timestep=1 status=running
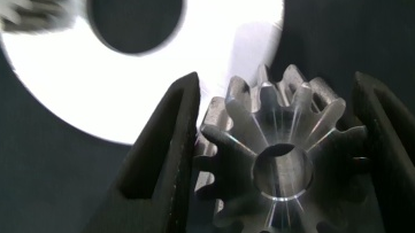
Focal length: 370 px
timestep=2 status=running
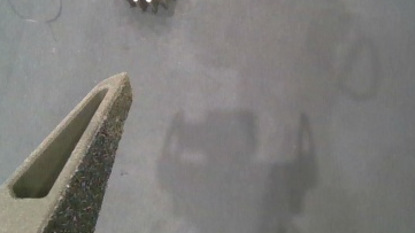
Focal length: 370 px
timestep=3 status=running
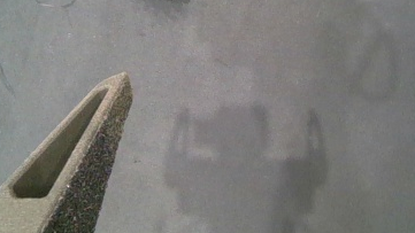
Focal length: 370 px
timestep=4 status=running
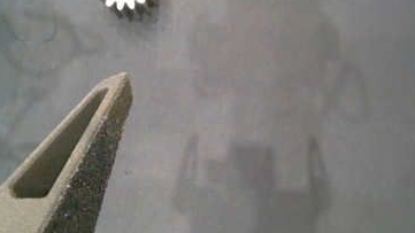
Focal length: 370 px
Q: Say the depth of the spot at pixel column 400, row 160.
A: The spot at pixel column 400, row 160 sits about 316 millimeters away.
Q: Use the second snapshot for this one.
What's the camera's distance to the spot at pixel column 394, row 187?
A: Estimated at 309 millimeters.
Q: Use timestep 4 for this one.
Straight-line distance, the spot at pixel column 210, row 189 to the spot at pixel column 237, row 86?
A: That's roughly 93 millimeters.
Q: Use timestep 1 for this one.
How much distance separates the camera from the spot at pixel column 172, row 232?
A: Looks like 77 millimeters.
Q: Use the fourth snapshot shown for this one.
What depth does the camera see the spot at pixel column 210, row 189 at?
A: The camera is 325 millimeters from the spot at pixel column 210, row 189.
